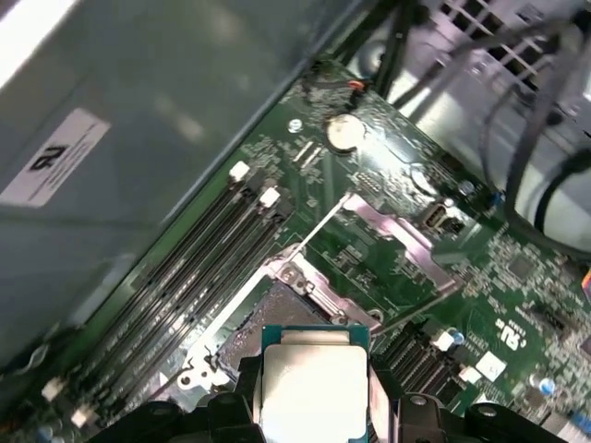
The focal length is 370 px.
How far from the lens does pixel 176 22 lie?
9.5 centimetres

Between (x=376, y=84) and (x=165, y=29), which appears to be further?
(x=376, y=84)

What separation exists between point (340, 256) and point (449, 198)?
0.065 m

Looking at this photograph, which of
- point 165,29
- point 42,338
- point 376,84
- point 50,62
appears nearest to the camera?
point 50,62

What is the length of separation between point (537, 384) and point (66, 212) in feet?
0.787

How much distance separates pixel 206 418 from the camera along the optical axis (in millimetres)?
101

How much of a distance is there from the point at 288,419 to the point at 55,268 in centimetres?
10.8

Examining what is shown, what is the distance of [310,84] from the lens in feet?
0.672

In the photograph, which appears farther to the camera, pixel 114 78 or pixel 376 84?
pixel 376 84

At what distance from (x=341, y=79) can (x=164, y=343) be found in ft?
0.578

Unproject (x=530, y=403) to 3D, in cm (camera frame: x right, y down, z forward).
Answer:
(13.0, 9.8, 19.9)

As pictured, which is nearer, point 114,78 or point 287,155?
point 114,78

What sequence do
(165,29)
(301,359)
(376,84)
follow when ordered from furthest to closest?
(376,84), (301,359), (165,29)

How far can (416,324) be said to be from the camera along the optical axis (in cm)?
19.1

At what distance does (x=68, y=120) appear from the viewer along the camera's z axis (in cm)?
8.7

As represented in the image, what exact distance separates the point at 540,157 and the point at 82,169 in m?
0.237

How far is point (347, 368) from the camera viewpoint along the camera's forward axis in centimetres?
15.0

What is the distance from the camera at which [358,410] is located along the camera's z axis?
150mm

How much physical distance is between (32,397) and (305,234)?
0.176m

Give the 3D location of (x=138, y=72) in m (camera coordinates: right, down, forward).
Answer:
(-0.041, -0.040, 0.095)

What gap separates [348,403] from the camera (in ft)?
0.490

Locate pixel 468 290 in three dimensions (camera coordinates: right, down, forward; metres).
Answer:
(0.096, 0.036, 0.200)

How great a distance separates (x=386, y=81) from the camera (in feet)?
0.703
